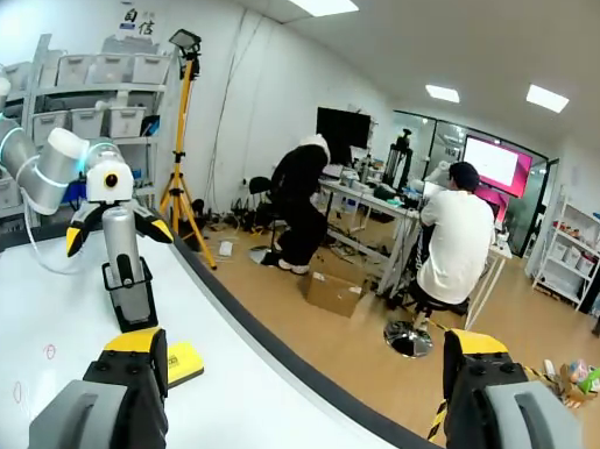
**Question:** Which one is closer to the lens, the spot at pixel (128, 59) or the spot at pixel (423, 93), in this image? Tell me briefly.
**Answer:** The spot at pixel (128, 59) sits closer.

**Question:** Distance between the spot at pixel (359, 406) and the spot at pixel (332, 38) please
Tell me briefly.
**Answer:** It comes to 3.90 metres.

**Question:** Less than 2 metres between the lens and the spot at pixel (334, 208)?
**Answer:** No.

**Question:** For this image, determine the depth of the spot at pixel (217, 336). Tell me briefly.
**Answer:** Maybe 0.35 metres.

